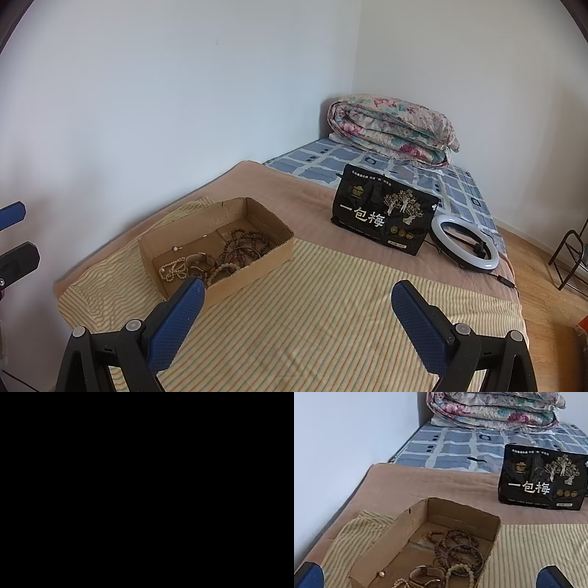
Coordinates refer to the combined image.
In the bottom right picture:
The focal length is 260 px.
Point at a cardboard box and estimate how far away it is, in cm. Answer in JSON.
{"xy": [471, 513], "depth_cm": 51.1}
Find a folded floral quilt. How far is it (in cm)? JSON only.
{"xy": [493, 399], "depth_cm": 126.0}
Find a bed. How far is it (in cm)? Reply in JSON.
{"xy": [426, 479], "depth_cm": 76.1}
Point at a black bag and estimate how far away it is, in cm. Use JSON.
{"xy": [544, 482], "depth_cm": 60.8}
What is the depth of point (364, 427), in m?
0.733
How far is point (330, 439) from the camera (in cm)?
56.2
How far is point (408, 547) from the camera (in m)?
0.491
